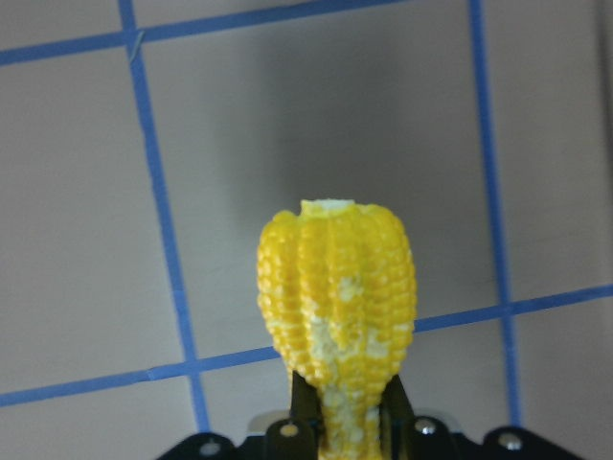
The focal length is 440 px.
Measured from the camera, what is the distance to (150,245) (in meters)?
0.317

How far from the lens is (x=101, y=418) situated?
0.330 meters

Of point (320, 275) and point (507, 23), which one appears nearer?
point (320, 275)

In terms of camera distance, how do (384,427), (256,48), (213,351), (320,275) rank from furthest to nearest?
(213,351) → (256,48) → (320,275) → (384,427)

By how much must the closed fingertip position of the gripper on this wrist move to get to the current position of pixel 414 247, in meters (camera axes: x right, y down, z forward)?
(0.065, -0.046, 0.166)

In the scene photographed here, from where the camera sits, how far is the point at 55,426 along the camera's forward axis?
0.330 m

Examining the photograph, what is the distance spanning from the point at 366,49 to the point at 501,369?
0.845 ft

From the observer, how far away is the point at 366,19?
0.305 meters

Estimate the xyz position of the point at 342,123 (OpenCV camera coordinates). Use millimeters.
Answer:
(23, -77, 313)

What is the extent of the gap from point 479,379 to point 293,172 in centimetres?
21.2

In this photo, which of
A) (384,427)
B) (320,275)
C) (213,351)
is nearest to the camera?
(384,427)

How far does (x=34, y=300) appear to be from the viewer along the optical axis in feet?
1.042

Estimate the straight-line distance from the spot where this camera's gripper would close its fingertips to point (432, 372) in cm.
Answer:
20.2

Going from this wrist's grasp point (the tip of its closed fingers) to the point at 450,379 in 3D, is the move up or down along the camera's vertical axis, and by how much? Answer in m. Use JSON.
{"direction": "down", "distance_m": 0.055}

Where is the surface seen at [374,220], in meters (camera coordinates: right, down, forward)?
(0.022, -0.004, 0.149)

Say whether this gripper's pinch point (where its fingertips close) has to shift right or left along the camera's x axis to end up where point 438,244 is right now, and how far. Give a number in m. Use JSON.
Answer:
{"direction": "right", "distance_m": 0.082}

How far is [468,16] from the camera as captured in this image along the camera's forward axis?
0.307 metres

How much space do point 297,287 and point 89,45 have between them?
25.6cm

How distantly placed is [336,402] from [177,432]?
254 millimetres

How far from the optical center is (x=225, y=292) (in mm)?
324

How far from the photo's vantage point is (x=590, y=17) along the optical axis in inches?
12.24

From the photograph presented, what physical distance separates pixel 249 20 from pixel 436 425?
280mm

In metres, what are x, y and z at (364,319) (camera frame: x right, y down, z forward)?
(0.018, 0.028, 0.143)

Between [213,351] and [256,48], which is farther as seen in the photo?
[213,351]

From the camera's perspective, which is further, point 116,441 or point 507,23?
point 116,441

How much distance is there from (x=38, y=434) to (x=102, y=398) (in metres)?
0.057

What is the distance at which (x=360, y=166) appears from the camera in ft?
1.041
